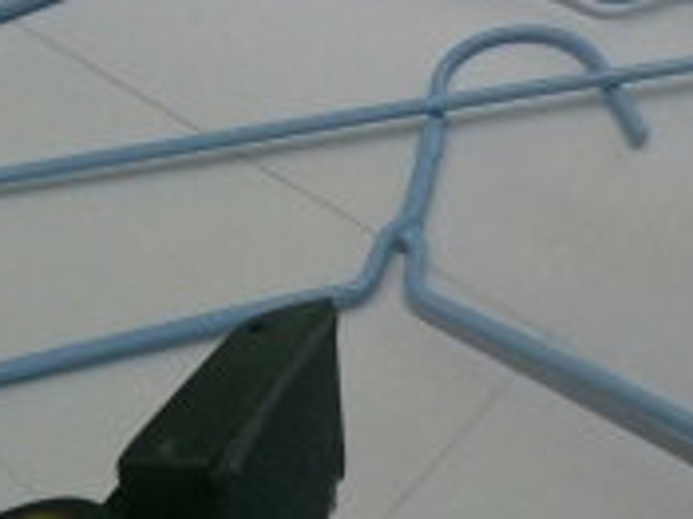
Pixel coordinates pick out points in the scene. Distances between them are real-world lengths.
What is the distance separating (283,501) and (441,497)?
0.300 feet

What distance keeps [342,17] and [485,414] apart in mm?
145

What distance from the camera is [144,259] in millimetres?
225

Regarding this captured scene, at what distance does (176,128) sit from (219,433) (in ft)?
0.620

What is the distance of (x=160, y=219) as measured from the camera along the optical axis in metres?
0.232

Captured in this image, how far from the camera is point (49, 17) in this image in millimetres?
300

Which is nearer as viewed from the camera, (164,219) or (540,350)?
(540,350)

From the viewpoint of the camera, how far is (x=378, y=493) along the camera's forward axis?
171mm

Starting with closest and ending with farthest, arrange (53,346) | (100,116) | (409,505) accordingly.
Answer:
(409,505) < (53,346) < (100,116)

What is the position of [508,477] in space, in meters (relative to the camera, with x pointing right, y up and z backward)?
(0.032, -0.043, -0.166)

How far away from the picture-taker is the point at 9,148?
0.859ft

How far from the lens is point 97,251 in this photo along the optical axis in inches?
9.05

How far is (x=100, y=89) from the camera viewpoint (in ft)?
0.890

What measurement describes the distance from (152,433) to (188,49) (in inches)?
8.47

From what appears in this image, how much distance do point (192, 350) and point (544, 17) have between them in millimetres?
140

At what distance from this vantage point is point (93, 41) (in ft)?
0.943

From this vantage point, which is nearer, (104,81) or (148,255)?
(148,255)

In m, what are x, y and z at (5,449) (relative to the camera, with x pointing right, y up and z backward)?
(-0.070, -0.041, -0.197)

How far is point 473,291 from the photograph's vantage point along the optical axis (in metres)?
0.197

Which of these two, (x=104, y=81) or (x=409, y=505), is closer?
(x=409, y=505)

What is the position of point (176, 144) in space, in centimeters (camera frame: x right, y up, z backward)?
(-4.3, 3.0, -24.5)

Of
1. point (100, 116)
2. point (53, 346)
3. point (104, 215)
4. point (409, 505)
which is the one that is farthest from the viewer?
point (100, 116)

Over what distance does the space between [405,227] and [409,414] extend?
5.0cm
